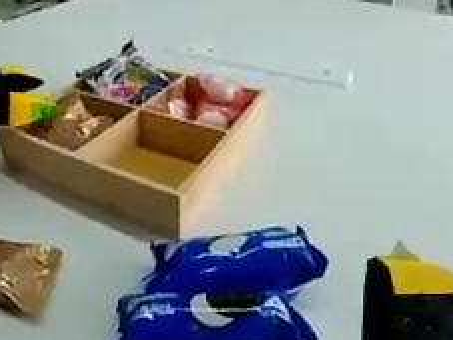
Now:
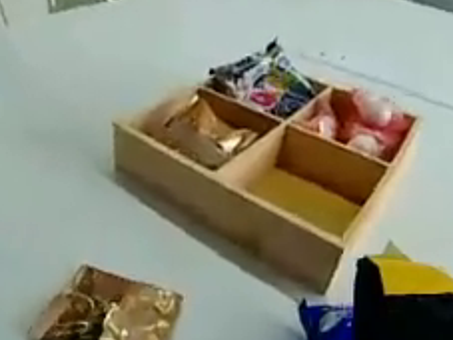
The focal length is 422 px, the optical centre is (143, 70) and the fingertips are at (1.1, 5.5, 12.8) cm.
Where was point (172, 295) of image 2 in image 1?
[52, 250]
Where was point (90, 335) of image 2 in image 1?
out of view
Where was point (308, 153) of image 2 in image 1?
[160, 131]
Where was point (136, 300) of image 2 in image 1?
[22, 256]
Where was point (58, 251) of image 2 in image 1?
out of view
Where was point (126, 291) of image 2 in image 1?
[15, 251]
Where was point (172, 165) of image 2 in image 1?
[43, 151]
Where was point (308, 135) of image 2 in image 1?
[158, 116]
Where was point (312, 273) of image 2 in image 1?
[164, 223]
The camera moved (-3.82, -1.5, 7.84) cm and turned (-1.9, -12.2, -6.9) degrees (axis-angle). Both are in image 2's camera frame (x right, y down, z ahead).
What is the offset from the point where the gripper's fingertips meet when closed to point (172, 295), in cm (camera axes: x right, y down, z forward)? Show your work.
Match in image 1: (52, 250)
Lens distortion: too large to triangulate
Depth ≈ 22.6 cm
Right of the camera ≈ 1.8 cm
Down from the camera ≈ 13.4 cm
From the fingertips = (right, down, depth) − fingertips = (1.8, 13.4, 22.6) − (1.1, 5.5, 12.8) = (0.7, 7.9, 9.8) cm
Between the fingers? no
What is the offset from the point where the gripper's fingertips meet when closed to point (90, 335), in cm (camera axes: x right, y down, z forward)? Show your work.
Match in image 1: out of view, so can't triangulate
Depth ≈ 19.6 cm
Right of the camera ≈ -2.9 cm
Down from the camera ≈ 14.4 cm
From the fingertips = (right, down, depth) − fingertips = (-2.9, 14.4, 19.6) − (1.1, 5.5, 12.8) = (-4.0, 8.9, 6.8) cm
Between the fingers? no
